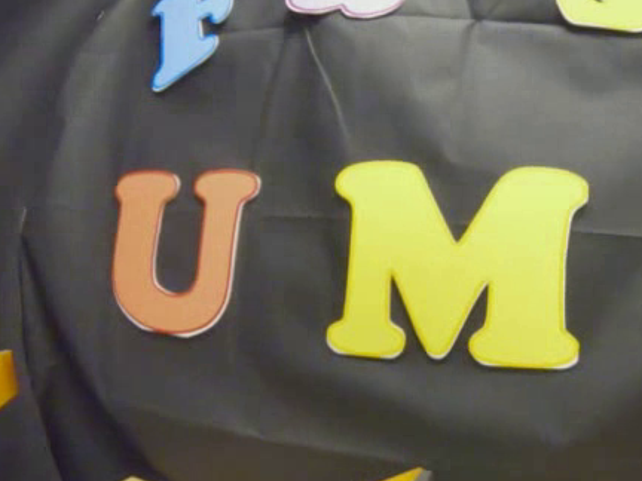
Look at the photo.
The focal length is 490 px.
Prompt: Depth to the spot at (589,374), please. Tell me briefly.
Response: Seen from the camera, the spot at (589,374) lies at a depth of 55.2cm.

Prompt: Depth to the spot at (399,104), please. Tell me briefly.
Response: Seen from the camera, the spot at (399,104) lies at a depth of 69.9cm.

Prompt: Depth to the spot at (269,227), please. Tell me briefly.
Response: Seen from the camera, the spot at (269,227) lies at a depth of 70.8cm.

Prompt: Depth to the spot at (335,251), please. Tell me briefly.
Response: Seen from the camera, the spot at (335,251) lies at a depth of 68.7cm.

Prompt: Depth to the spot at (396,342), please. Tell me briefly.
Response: Seen from the camera, the spot at (396,342) lies at a depth of 64.6cm.

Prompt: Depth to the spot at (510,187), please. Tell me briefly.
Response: Seen from the camera, the spot at (510,187) lies at a depth of 63.4cm.

